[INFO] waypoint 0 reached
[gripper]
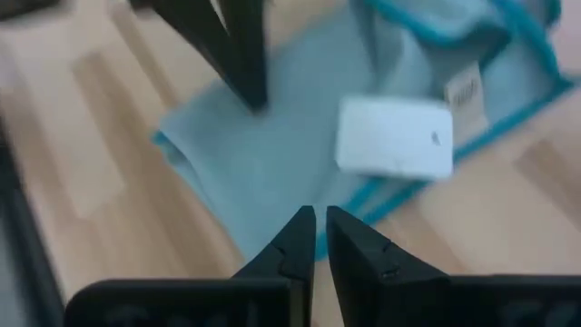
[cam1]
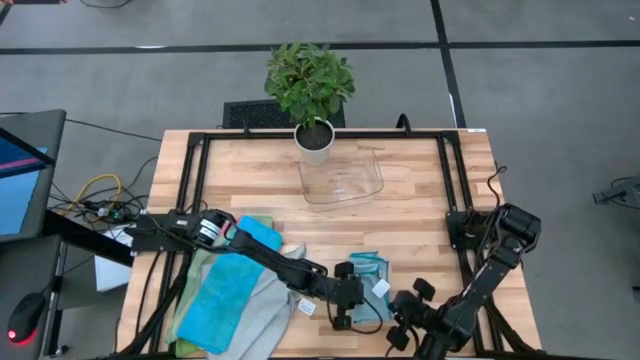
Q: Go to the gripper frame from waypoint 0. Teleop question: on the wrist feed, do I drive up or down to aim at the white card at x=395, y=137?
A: up
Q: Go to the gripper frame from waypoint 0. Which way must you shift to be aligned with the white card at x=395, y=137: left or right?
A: right
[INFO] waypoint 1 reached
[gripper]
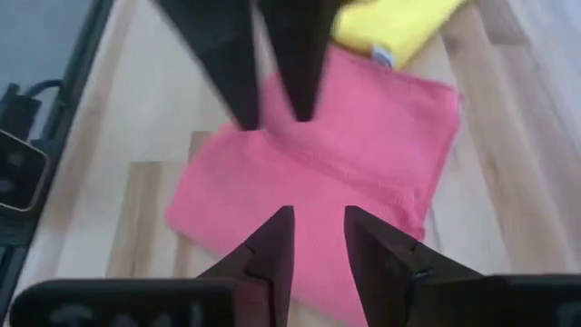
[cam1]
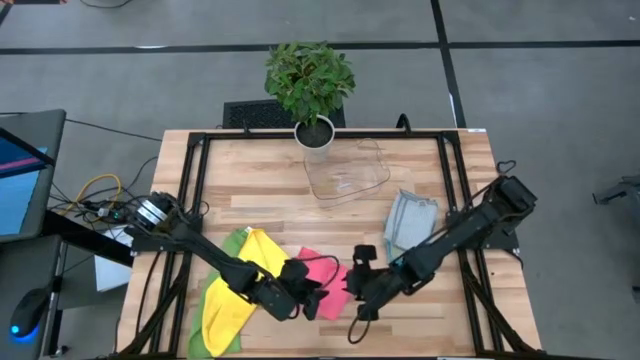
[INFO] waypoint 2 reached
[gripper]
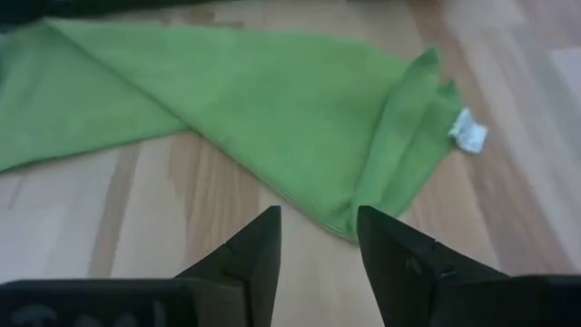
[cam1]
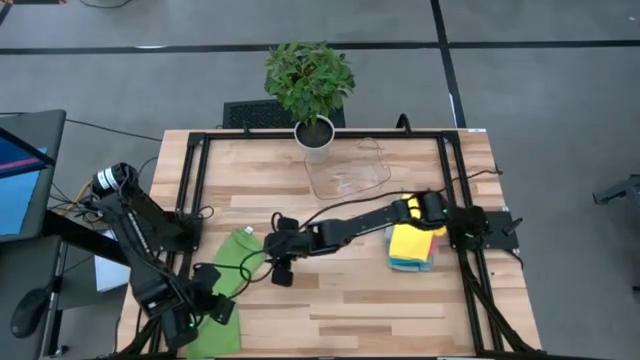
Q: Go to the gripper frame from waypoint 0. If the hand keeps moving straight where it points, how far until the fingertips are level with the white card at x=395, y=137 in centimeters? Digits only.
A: 3.5
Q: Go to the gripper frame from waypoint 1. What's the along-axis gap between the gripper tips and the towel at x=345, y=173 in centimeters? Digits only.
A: 10.6
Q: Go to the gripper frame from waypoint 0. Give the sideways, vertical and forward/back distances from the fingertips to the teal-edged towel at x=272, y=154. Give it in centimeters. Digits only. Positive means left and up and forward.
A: (2.2, 0.2, 6.2)
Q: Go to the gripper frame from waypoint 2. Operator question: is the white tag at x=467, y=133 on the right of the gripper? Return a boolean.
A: True
